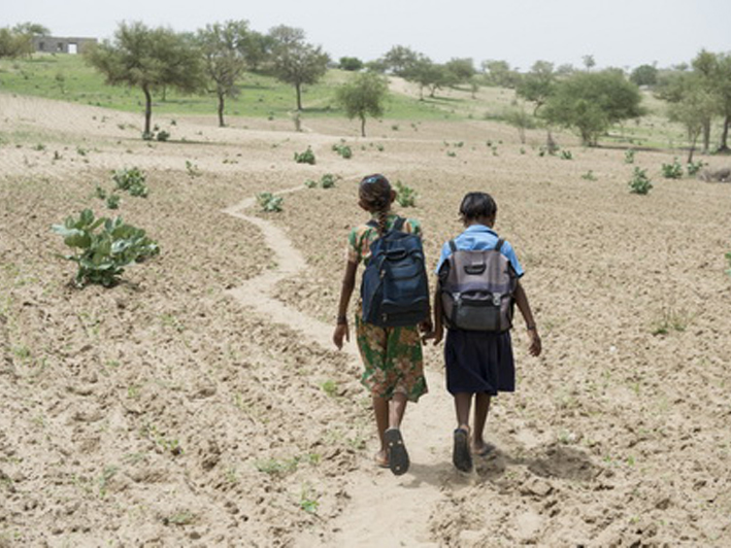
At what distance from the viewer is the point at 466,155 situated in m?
33.8

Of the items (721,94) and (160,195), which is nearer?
(160,195)

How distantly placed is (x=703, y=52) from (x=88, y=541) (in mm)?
55239

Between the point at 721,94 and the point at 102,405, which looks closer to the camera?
the point at 102,405

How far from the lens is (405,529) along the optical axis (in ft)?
14.0

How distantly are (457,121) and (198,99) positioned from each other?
2300 cm

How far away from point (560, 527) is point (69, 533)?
2865mm

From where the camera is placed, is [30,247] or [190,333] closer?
[190,333]

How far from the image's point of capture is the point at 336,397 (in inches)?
248

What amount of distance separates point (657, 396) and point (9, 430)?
526 cm

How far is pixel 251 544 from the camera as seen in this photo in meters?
4.10

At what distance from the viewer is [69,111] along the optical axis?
42055 millimetres

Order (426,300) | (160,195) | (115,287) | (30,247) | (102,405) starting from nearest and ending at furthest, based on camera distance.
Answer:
(426,300) < (102,405) < (115,287) < (30,247) < (160,195)

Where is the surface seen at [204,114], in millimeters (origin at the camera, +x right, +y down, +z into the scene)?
(-11403, -11297, 50108)

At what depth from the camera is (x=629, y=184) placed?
21.3 m

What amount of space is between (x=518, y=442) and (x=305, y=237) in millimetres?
8464

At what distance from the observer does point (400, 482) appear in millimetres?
4823

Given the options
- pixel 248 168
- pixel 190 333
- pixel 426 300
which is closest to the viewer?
pixel 426 300

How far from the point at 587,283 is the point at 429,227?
5.16m

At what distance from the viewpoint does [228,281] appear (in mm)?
9935

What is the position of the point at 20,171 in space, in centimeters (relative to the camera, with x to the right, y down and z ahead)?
(-938, -279, 1923)

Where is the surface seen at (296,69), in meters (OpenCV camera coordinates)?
(-6.13, -18.18, 62.70)

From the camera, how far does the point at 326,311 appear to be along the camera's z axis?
869cm
